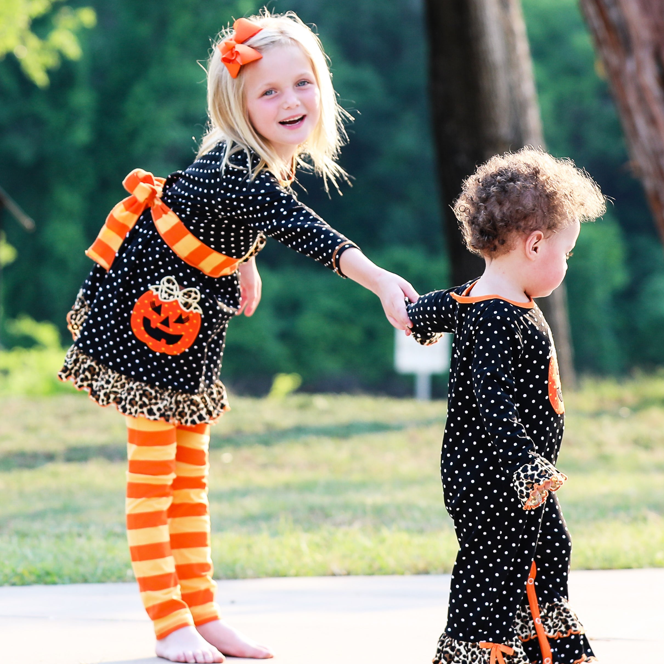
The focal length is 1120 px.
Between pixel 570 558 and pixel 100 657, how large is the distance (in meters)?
1.20

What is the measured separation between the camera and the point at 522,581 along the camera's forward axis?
2.43 metres

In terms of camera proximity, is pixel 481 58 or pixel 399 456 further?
pixel 481 58

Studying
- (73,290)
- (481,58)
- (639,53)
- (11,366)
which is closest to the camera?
(639,53)

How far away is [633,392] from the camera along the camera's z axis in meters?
9.78

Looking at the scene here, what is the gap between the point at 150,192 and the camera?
299 cm

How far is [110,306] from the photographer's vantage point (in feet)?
9.65

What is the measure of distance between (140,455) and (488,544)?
958 millimetres

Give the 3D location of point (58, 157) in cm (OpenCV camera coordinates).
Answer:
(-822, -525, 3348)

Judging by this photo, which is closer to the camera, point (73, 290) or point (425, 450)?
point (425, 450)

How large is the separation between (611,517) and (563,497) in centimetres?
56

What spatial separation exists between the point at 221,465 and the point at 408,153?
30595mm

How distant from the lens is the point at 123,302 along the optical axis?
9.60 ft

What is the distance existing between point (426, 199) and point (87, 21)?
2039cm

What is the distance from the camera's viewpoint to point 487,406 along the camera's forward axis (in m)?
2.32

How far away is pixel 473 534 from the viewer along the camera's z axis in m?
2.43

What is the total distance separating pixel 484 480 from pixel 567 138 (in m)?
35.5

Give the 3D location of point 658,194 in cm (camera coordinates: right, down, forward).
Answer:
(252, -106, 857)

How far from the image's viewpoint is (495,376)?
2338 mm

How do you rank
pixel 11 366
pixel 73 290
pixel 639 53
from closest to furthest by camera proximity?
1. pixel 639 53
2. pixel 11 366
3. pixel 73 290

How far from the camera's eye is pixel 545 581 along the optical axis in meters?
2.49

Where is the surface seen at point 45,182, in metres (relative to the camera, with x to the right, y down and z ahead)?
(-8.81, -4.59, 34.25)
